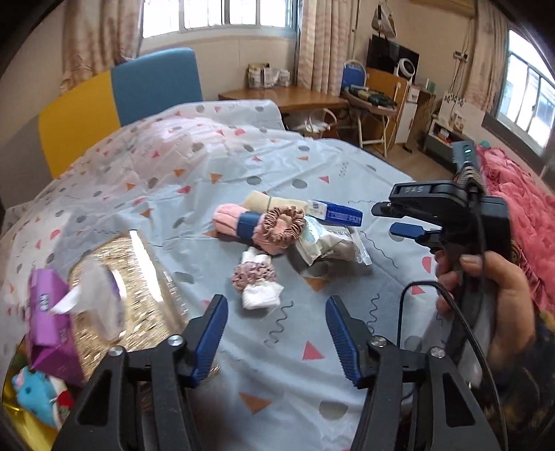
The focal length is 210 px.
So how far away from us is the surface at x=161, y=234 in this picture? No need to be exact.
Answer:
13 inches
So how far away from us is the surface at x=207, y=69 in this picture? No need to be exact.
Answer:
35 inches
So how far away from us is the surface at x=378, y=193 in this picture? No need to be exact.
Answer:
17 inches
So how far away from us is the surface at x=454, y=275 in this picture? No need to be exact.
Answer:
5 inches
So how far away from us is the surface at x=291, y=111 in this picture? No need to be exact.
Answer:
31 inches
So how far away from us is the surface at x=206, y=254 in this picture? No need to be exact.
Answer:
12 inches
